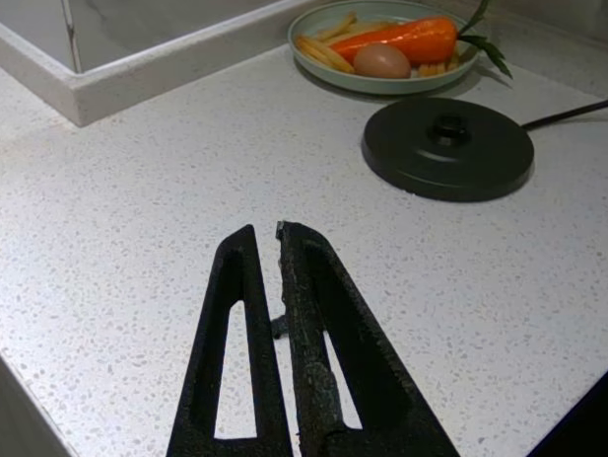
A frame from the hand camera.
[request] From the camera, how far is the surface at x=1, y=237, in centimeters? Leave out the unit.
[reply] 46.5
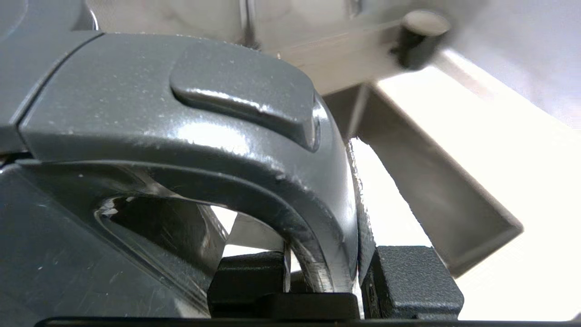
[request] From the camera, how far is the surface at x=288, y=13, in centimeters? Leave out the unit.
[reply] 55.2
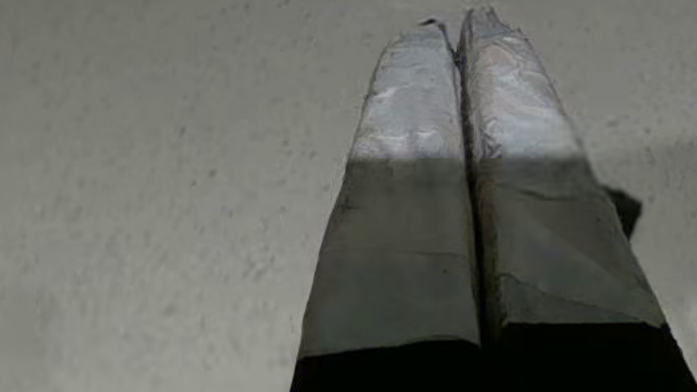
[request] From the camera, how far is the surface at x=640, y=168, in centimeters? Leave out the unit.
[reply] 44.1
